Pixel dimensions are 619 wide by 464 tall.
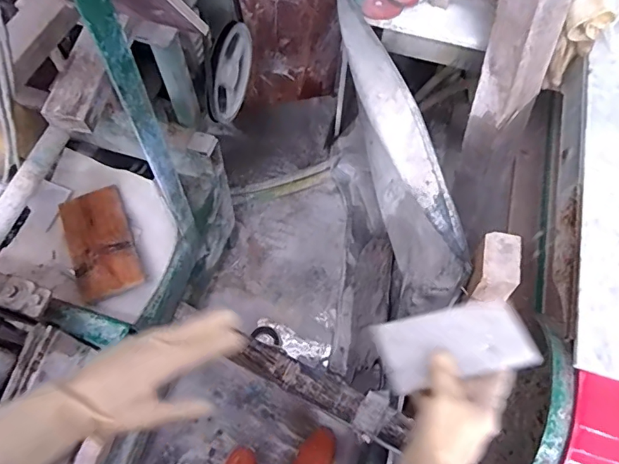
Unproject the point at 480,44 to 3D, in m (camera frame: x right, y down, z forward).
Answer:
(0.319, -0.350, 0.883)

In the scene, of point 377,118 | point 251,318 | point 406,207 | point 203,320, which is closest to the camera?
point 203,320

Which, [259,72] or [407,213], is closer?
[407,213]

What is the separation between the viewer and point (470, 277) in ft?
2.30

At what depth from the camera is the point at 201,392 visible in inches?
48.14

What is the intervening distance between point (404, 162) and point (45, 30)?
624mm

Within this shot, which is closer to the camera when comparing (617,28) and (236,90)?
(617,28)

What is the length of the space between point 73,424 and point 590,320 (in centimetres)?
58.7

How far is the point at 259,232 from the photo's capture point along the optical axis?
1.44 meters

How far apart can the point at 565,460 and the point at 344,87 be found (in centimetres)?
116.4

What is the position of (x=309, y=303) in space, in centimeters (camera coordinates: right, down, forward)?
(0.1, 20.7, 136.3)

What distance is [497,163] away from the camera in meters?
0.96

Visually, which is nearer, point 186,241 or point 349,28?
point 349,28

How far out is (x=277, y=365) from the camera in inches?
38.35

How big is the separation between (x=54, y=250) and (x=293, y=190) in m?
0.74

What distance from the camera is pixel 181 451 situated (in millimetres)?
1172

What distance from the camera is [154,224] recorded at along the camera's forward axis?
0.97 m

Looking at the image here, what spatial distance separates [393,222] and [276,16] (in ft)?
2.17

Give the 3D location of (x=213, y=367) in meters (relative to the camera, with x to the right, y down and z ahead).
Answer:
(-0.253, 0.358, 1.250)

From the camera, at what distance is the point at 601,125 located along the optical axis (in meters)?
0.72

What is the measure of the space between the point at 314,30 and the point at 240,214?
0.59m

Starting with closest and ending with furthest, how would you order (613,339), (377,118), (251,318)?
(613,339) → (377,118) → (251,318)

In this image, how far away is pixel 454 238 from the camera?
0.74 m
